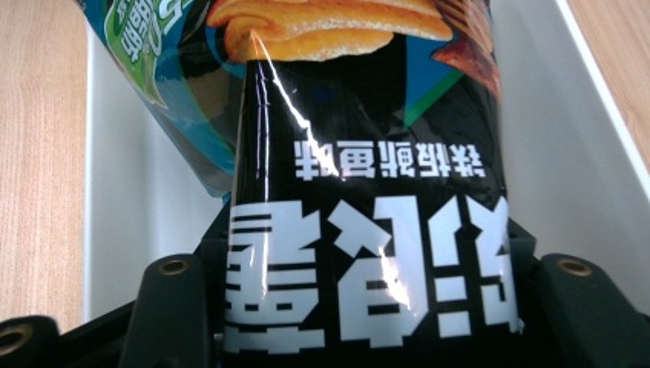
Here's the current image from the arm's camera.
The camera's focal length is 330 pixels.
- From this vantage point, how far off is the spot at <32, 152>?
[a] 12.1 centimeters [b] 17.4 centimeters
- b
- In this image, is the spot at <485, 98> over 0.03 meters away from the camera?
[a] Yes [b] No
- a
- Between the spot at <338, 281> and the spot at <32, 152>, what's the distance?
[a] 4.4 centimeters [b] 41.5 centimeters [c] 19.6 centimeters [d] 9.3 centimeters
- c
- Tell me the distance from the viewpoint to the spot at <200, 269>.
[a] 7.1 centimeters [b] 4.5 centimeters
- a
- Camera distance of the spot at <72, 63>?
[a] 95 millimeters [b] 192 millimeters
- b
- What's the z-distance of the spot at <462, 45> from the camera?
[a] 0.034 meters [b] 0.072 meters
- b
